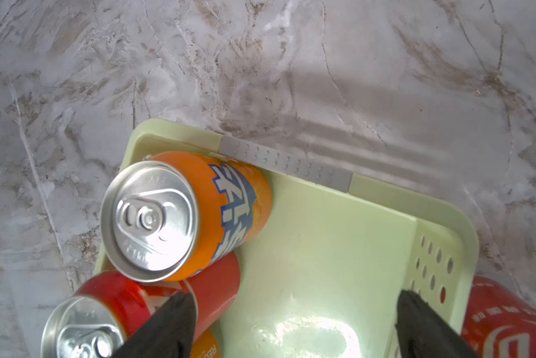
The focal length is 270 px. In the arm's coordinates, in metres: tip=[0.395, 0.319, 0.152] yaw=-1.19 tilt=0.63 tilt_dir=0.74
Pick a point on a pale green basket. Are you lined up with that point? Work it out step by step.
Pale green basket: at (355, 239)
Going straight down, the gripper lands at: (336, 240)
Gap right in the image ~ 0.016 m
Gap up in the image ~ 0.001 m
Image right, in the arm's axes = (cos(yaw), sin(yaw)) = (cos(-1.19), sin(-1.19)) = (0.372, -0.928)
Image up, in the arm's axes = (-sin(yaw), cos(yaw)) = (0.928, 0.372)
Move = gap right * image right + gap up * image up = 0.016 * (0.372, -0.928) + 0.001 * (0.928, 0.372) = (0.007, -0.014) m
Goal = tip + move = (0.395, 0.319) + (0.007, -0.014) = (0.402, 0.305) m
Distance to move = sqrt(0.007**2 + (-0.014)**2) = 0.016 m
Lined up (within 0.02 m)? 0.016 < 0.02, so yes
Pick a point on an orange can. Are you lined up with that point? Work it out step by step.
Orange can: at (187, 205)
Going straight down, the gripper lands at: (336, 240)
Gap right in the image ~ -0.059 m
Gap up in the image ~ 0.031 m
Image right, in the arm's axes = (cos(yaw), sin(yaw)) = (cos(-1.19), sin(-1.19)) = (0.372, -0.928)
Image up, in the arm's axes = (-sin(yaw), cos(yaw)) = (0.928, 0.372)
Move = gap right * image right + gap up * image up = -0.059 * (0.372, -0.928) + 0.031 * (0.928, 0.372) = (0.007, 0.066) m
Goal = tip + move = (0.395, 0.319) + (0.007, 0.066) = (0.402, 0.385) m
Distance to move = sqrt(0.007**2 + 0.066**2) = 0.066 m
Lined up (within 0.02 m)? 0.066 >= 0.02, so no
